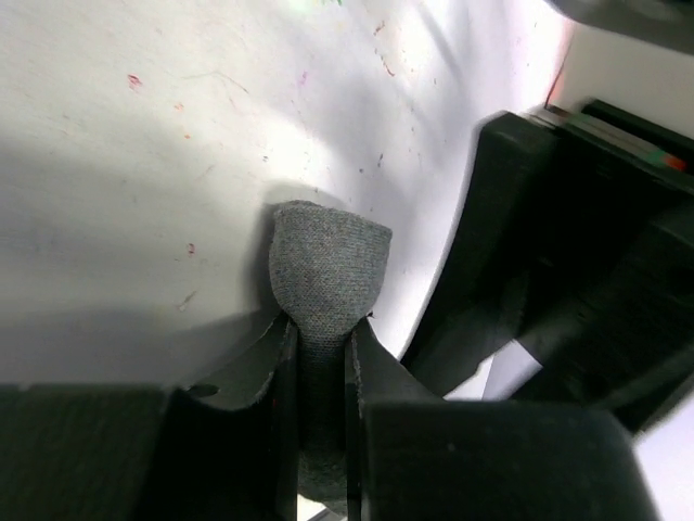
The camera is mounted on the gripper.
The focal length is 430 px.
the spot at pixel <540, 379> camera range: 11 centimeters
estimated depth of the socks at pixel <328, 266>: 12 centimeters
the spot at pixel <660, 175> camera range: 9 centimeters
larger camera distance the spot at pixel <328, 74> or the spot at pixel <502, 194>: The spot at pixel <328, 74>
